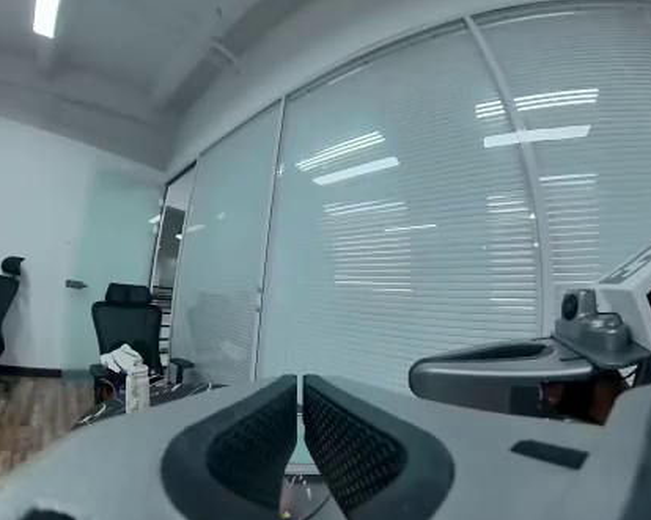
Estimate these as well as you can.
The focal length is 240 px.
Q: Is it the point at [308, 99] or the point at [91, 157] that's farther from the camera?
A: The point at [91, 157]
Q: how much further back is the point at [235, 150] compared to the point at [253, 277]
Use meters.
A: 0.39 meters
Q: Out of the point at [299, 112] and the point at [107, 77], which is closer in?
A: The point at [299, 112]
